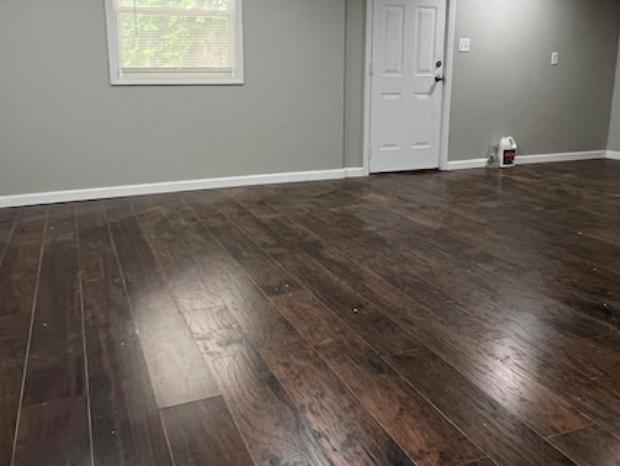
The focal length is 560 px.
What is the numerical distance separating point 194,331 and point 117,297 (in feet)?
1.80

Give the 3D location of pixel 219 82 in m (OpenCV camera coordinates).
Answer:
(-0.77, -1.27, 4.63)

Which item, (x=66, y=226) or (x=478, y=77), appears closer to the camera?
(x=66, y=226)

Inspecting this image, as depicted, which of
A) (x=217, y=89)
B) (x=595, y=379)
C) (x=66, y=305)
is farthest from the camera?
(x=217, y=89)

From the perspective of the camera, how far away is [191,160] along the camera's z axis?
4.73m

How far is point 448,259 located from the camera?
3132 millimetres

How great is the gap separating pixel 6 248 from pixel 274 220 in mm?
1659

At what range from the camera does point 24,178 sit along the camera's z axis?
4.27m

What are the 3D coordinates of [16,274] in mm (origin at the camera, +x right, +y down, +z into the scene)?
(-1526, 211, 2937)

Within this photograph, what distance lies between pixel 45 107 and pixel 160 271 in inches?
82.9

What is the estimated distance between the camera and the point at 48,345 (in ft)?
7.23

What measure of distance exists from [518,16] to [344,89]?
220 centimetres

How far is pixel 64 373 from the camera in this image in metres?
2.01

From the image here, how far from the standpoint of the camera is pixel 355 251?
328cm

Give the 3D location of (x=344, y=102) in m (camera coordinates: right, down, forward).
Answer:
(0.32, -1.22, 5.14)

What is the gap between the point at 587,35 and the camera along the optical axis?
20.1 feet

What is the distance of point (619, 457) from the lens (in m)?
1.58

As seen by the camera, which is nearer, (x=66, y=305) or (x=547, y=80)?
(x=66, y=305)

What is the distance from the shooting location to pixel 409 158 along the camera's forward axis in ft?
18.5

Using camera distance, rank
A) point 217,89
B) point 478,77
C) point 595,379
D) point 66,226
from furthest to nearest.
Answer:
point 478,77
point 217,89
point 66,226
point 595,379

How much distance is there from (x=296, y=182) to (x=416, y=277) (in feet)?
7.94

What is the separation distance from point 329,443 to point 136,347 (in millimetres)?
921

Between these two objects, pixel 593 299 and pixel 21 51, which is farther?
pixel 21 51
